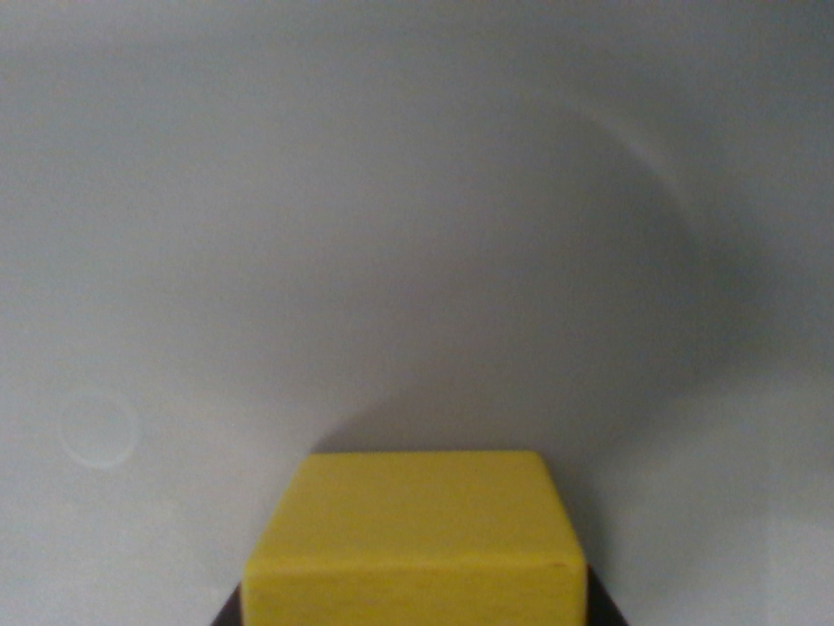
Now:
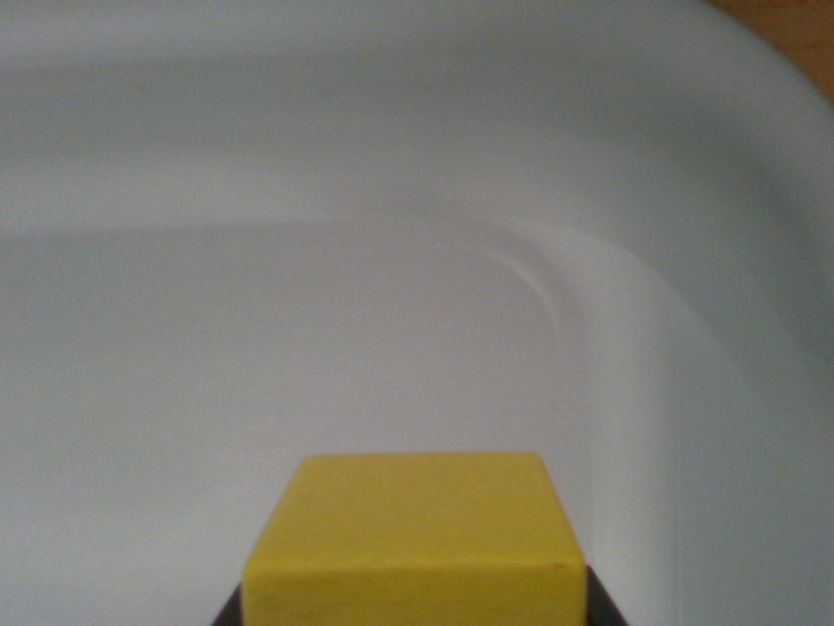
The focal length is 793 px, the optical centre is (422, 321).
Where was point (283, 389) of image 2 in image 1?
[145, 382]
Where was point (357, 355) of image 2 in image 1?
[293, 314]
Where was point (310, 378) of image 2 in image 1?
[200, 361]
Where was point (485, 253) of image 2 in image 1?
[556, 99]
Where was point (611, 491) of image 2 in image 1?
[801, 584]
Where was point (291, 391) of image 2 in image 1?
[161, 388]
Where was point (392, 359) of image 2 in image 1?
[364, 321]
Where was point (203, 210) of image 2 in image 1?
out of view
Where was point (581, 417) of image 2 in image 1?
[746, 440]
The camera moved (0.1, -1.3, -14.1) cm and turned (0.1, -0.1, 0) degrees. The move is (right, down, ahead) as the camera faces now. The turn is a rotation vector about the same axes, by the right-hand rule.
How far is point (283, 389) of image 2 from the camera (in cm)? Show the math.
Match in image 1: (145, 382)
Lens distortion: small
Without the rotation = (145, 382) rotated by (-0.1, 0.1, 0) degrees = (147, 383)
Shift in x = 147 - 283 = -136 px
Pixels from centre = 147 - 422 = -275 px
Depth = (focal length * move right - pixels from centre * move ahead) / shift = (793 * 0.1 - (-275) * (-14.1)) / (-136) = (79.3 - 3877.5) / (-136) = -3798.2 / (-136) = 27.9 cm
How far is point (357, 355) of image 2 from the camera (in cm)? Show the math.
Match in image 1: (293, 314)
Lens distortion: small
Without the rotation = (293, 314) rotated by (-0.1, 0.1, 0) degrees = (294, 315)
Shift in x = 294 - 357 = -63 px
Pixels from centre = 294 - 422 = -128 px
Depth = (focal length * move right - pixels from centre * move ahead) / shift = (793 * 0.1 - (-128) * (-14.1)) / (-63) = (79.3 - 1804.8) / (-63) = -1725.5 / (-63) = 27.4 cm
